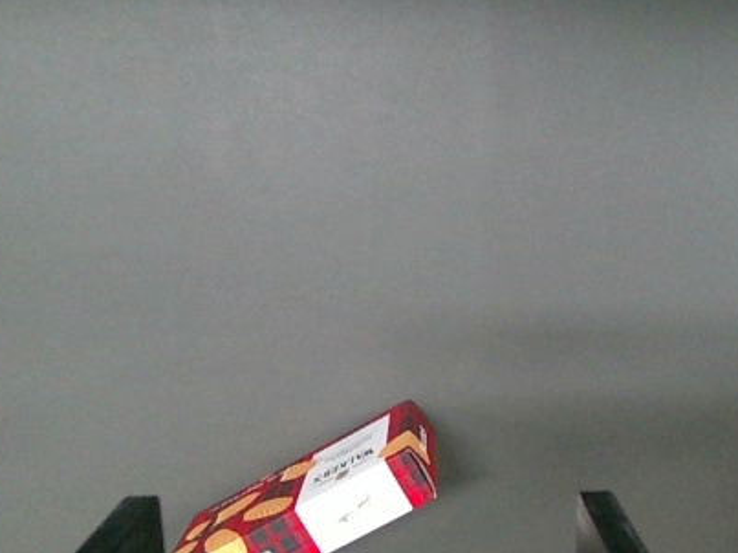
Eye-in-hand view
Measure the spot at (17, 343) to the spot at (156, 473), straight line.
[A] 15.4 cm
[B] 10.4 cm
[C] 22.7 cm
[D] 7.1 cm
[A]
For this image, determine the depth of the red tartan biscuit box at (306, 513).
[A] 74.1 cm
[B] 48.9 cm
[B]
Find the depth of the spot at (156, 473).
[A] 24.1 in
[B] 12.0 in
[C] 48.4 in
[A]
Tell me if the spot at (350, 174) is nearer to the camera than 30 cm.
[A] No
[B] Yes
[A]
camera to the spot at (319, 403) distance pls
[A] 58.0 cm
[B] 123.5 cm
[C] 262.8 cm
[A]
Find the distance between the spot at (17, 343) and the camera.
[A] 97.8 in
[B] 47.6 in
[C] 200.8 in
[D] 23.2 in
[D]
